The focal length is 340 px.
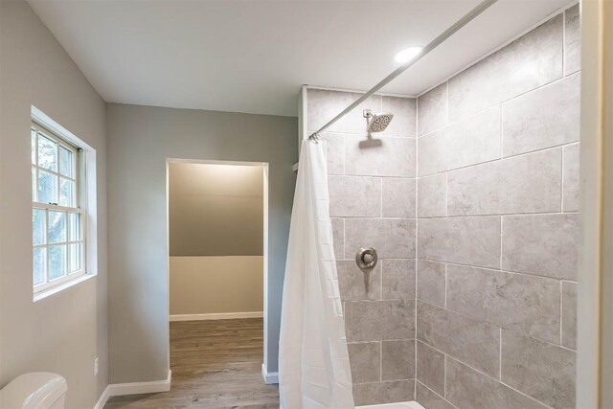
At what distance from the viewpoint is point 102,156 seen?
8.65 ft

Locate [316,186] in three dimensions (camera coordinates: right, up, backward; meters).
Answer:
(0.06, 0.11, -2.09)

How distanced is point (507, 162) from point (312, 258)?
116 cm

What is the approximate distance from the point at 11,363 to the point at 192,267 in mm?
3905

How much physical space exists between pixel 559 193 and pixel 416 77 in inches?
44.4

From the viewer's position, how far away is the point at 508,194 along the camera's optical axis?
1.71 meters

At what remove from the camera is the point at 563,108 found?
1.45m

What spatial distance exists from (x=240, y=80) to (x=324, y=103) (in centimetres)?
59

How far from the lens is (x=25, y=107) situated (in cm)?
146

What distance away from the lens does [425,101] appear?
242 cm

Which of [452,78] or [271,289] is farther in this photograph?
[271,289]

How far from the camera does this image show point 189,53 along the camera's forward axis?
1905mm

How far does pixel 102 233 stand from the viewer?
2.62m

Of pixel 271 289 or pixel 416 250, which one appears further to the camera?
pixel 271 289

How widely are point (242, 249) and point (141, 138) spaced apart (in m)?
2.74

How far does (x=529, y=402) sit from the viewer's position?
157 centimetres

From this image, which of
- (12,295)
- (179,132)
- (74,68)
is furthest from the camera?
(179,132)

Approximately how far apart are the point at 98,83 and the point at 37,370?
70.9 inches

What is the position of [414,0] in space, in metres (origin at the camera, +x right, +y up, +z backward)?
(0.45, 0.86, -1.44)

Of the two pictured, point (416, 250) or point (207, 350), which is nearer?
point (416, 250)

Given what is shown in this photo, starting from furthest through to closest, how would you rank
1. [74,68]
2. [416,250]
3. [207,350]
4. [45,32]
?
[207,350], [416,250], [74,68], [45,32]

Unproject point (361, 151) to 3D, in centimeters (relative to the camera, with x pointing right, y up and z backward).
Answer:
(38, 37, -239)

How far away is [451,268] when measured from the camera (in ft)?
6.93
